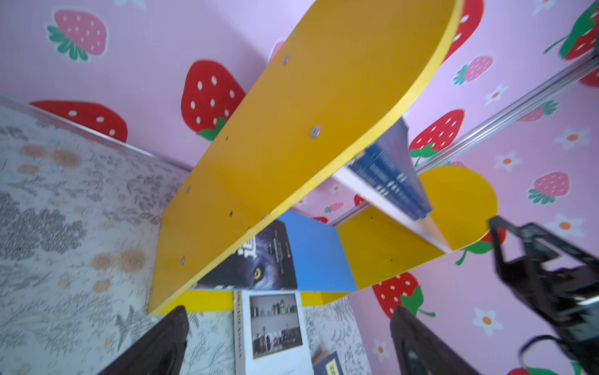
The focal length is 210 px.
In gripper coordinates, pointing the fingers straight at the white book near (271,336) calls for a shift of 38 mm left and 370 mm down.
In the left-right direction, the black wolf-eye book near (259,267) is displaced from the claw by 55 mm left.
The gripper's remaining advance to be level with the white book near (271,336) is 219 mm.
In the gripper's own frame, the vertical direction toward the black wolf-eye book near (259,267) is down.
